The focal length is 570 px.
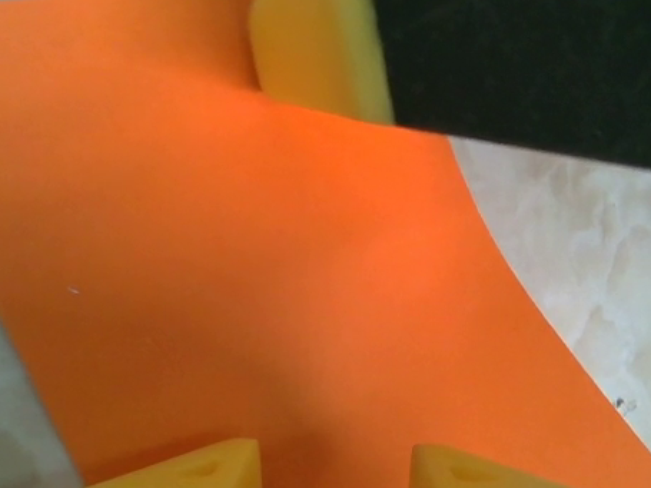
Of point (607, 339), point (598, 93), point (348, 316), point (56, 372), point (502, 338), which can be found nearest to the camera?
point (598, 93)

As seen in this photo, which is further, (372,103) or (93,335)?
(93,335)

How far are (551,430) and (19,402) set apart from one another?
0.119 meters

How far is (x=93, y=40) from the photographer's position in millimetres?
88

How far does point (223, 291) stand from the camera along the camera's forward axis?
96 millimetres

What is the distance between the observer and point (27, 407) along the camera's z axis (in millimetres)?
78

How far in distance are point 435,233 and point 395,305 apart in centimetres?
1.9

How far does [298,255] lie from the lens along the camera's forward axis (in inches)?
4.10

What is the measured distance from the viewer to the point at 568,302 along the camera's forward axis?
0.147 m

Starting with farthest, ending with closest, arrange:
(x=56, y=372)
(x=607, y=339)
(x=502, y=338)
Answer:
(x=607, y=339)
(x=502, y=338)
(x=56, y=372)

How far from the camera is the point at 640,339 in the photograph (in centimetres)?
16.4

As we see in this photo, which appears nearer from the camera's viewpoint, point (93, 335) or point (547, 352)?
point (93, 335)

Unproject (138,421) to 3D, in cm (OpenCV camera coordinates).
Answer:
(-2.9, 2.7, 8.6)

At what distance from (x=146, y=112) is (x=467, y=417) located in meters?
0.091

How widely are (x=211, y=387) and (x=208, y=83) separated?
0.169ft

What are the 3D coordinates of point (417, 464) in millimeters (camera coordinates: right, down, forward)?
(14, 34, 87)

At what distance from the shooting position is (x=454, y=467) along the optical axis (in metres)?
0.079

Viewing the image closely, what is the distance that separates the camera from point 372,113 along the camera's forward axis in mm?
61

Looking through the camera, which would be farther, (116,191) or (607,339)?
(607,339)

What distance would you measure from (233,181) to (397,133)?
3.9 cm

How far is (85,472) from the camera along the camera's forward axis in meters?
0.081

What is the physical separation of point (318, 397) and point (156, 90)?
6.0 centimetres

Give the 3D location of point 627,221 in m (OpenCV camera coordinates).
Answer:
(0.090, -0.007, 0.166)
